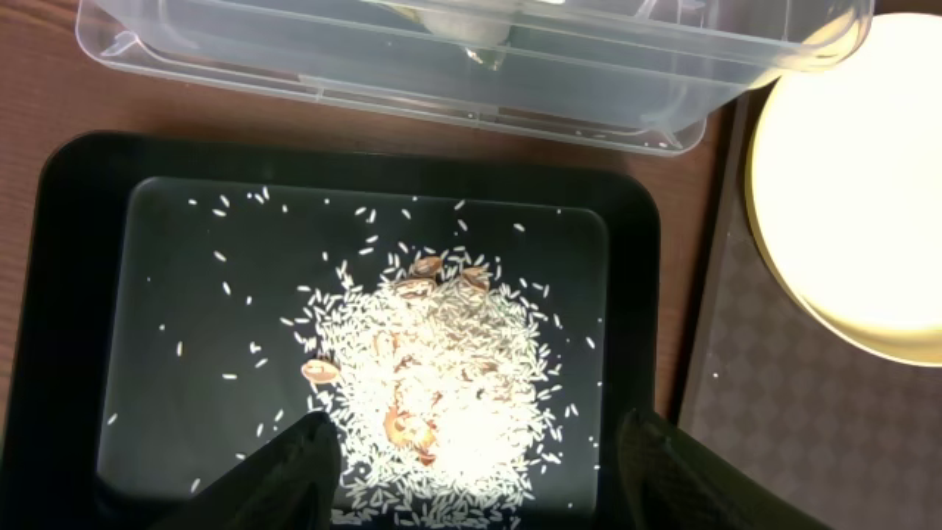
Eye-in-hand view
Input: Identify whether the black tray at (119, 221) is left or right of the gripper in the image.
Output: Left
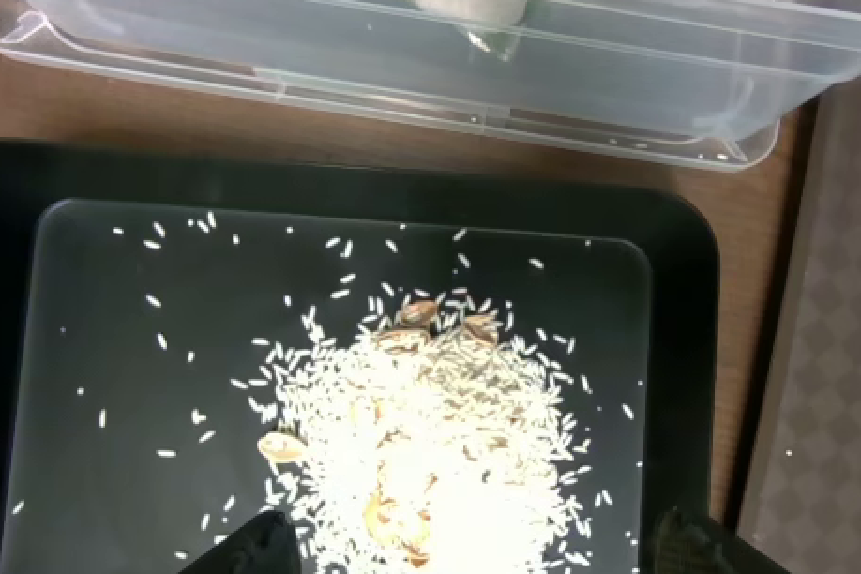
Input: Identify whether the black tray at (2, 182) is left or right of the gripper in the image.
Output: Left
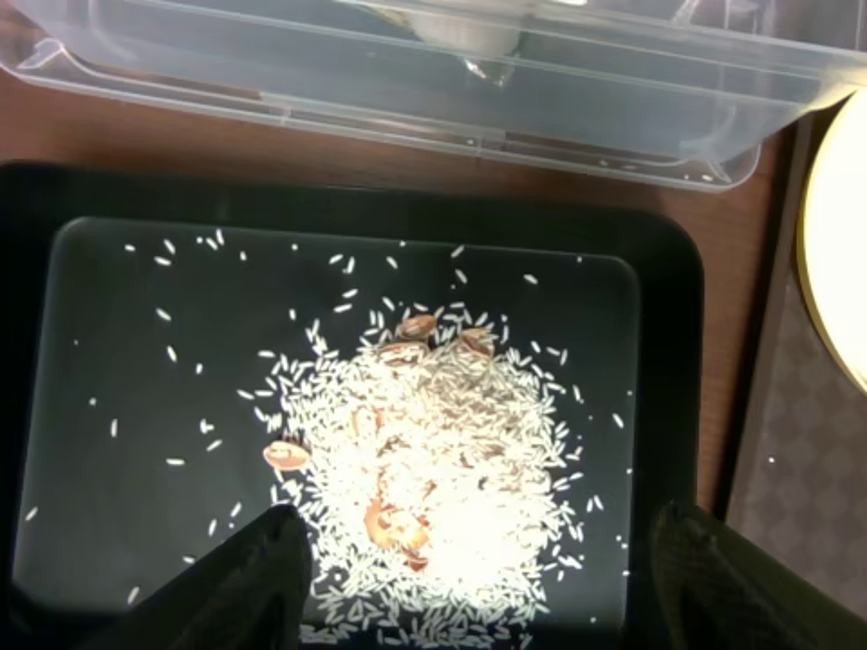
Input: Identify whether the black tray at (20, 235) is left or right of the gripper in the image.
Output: Left
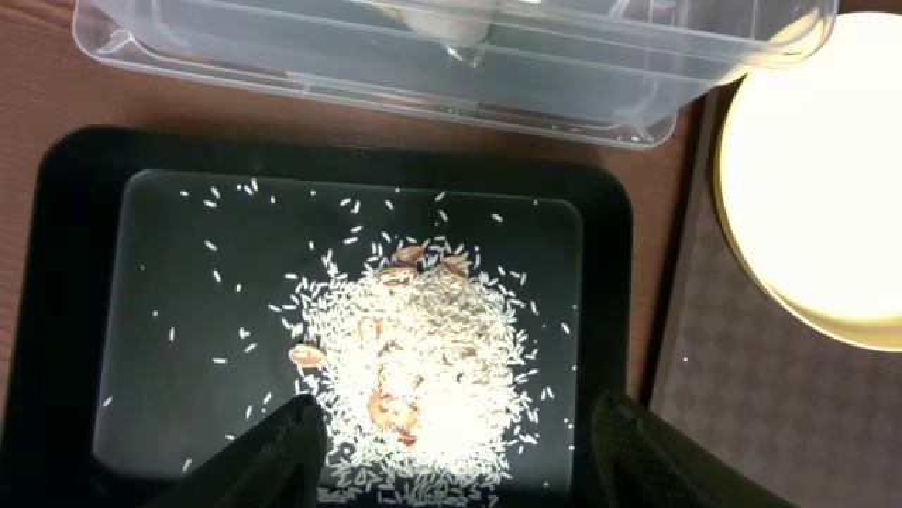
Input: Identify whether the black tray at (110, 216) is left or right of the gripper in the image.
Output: Left
